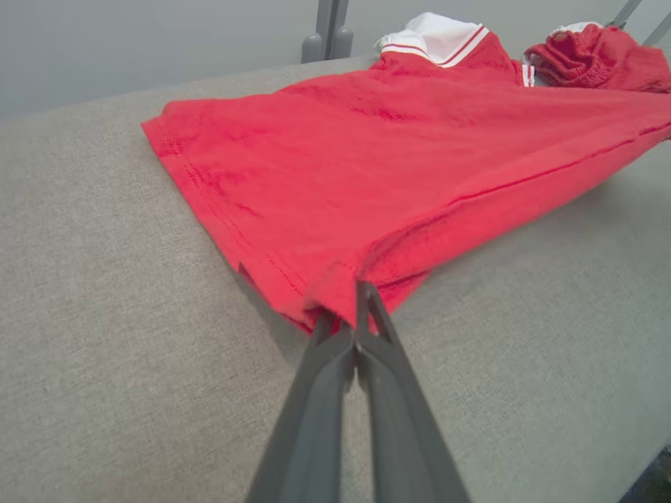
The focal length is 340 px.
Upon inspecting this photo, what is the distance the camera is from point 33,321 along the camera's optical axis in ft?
0.703

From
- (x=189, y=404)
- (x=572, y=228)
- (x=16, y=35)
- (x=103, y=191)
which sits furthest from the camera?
(x=16, y=35)

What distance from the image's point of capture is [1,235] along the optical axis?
0.240 meters

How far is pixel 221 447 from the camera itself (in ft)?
0.636

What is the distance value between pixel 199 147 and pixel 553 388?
0.323 metres

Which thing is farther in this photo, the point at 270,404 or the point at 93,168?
the point at 93,168

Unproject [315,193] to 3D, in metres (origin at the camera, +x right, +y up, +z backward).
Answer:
(-0.015, 0.043, -0.262)

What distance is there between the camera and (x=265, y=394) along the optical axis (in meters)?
0.207

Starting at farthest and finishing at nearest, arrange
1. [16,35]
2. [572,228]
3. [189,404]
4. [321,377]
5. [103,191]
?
1. [16,35]
2. [572,228]
3. [103,191]
4. [189,404]
5. [321,377]

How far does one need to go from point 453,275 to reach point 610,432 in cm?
16.1

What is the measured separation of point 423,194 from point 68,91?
1.872 feet

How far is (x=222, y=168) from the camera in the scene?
26.6 centimetres

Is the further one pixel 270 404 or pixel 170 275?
pixel 170 275

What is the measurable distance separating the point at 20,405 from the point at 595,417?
36.6cm

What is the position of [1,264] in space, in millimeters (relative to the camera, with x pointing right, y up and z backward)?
(-216, -8, -230)

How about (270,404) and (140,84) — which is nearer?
(270,404)

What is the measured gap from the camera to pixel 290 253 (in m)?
0.227

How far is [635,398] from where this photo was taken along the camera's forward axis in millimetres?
250

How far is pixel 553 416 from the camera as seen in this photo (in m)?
0.232

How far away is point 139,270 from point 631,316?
388 mm

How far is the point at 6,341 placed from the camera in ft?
0.680

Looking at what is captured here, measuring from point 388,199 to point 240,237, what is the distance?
111 mm

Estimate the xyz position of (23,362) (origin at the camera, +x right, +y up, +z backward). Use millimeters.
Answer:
(-178, -63, -203)
